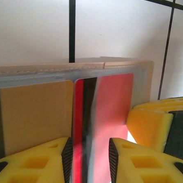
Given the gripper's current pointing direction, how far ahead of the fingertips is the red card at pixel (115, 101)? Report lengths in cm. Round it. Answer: 3 cm more.
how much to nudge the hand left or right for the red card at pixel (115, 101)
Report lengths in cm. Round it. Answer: Roughly 2 cm right for the red card at pixel (115, 101).
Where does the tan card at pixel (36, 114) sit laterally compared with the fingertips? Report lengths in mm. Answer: It's 26 mm left.
